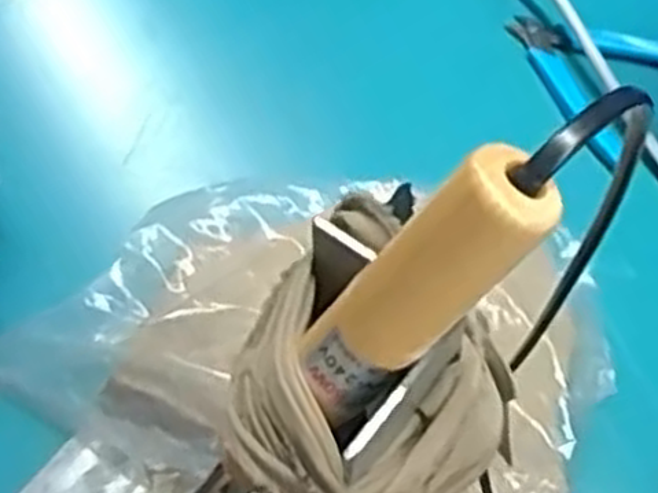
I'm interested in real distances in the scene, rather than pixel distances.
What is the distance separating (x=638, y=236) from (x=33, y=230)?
31.4 cm

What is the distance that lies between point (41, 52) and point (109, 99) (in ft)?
0.208

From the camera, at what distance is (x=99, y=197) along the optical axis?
523 mm

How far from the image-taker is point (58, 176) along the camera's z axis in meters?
0.537

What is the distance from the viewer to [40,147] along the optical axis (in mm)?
552

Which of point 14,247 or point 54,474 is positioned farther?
point 14,247

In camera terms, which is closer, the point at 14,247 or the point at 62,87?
the point at 14,247

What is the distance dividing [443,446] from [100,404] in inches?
10.47

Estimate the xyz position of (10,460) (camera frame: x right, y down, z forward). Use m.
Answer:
(-0.152, 0.102, 0.463)

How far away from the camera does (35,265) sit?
0.491 m

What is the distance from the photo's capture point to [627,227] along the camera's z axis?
1.642ft

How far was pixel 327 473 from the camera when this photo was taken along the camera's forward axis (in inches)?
8.00

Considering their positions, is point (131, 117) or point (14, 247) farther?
point (131, 117)

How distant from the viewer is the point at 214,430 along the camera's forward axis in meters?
0.423

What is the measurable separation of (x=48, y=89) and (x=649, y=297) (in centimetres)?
36.1

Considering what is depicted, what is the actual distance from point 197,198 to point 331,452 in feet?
0.975

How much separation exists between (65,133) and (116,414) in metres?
0.188

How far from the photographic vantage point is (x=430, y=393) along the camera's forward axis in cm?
21.3

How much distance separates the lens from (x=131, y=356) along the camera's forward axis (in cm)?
43.0

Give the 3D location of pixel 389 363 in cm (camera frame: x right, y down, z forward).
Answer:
(1.2, 2.4, 19.7)

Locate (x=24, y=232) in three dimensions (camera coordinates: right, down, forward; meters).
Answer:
(-0.160, -0.007, 0.506)

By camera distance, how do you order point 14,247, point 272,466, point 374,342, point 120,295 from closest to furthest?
point 374,342, point 272,466, point 120,295, point 14,247

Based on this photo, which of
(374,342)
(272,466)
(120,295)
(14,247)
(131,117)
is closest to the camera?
(374,342)
